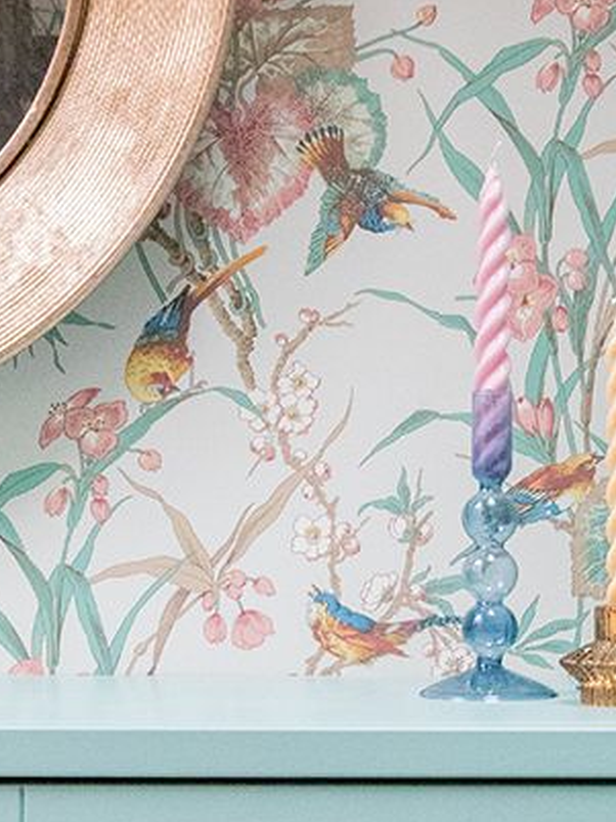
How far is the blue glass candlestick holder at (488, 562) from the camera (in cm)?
151.7
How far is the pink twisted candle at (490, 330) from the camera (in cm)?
147.6
